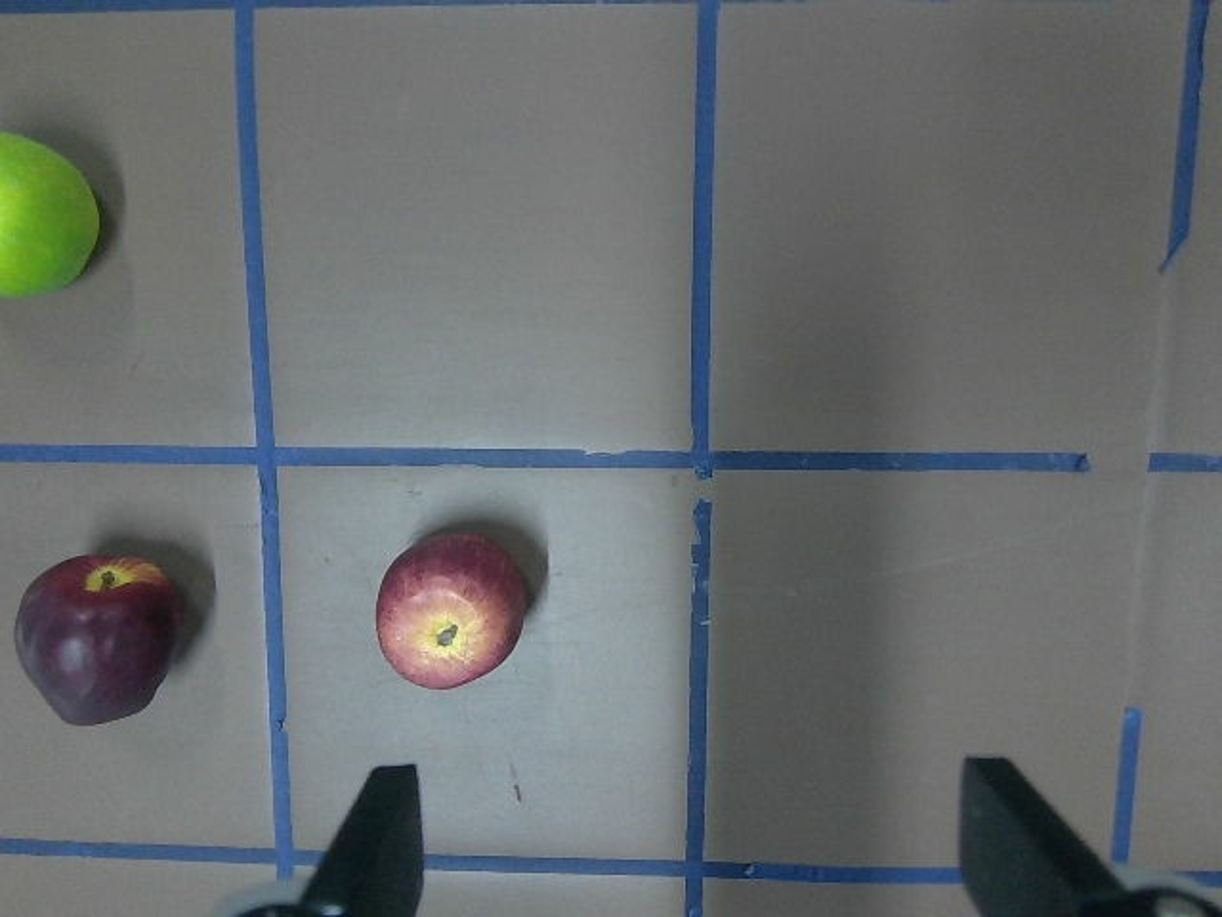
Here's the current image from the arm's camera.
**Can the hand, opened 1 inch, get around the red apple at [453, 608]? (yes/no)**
No.

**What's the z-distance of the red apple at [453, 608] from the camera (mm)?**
421 millimeters.

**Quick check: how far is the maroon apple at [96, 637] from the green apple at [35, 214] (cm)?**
19.9 centimeters.

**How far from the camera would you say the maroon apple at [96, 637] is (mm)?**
424 millimeters.

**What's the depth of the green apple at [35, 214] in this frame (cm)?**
40.9 centimeters.

